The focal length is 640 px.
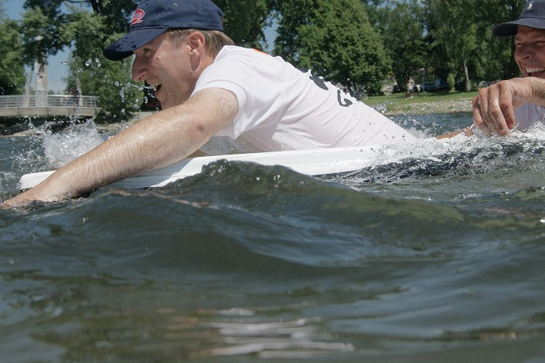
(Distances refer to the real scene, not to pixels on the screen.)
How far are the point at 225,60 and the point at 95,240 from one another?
133cm

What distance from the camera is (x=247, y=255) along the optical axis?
187cm

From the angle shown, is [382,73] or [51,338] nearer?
[51,338]

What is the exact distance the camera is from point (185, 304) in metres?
1.51

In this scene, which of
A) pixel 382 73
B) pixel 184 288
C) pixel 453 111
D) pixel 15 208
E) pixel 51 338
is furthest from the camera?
pixel 382 73

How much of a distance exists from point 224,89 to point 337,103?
84 cm

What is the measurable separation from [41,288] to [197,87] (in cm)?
145

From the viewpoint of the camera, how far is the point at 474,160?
120 inches

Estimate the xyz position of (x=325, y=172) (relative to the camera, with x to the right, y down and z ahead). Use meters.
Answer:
(0.25, -0.04, 2.97)

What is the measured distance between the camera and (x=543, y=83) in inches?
122

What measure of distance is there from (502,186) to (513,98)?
631 millimetres

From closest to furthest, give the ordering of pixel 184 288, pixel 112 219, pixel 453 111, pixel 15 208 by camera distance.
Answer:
pixel 184 288
pixel 112 219
pixel 15 208
pixel 453 111

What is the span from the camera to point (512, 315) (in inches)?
54.2

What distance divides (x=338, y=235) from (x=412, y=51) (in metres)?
52.7

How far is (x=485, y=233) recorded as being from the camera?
78.6 inches

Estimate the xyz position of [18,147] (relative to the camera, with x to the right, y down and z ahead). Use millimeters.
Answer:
(-4540, -614, 11580)

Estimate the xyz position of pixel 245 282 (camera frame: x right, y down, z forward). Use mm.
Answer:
(-70, 267, 1680)

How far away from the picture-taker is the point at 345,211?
7.50 feet

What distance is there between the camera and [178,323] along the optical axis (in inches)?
55.1

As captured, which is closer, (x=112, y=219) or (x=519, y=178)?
(x=112, y=219)

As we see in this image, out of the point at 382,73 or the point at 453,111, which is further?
the point at 382,73

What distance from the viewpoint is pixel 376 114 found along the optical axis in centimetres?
365

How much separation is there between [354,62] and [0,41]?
22715 millimetres
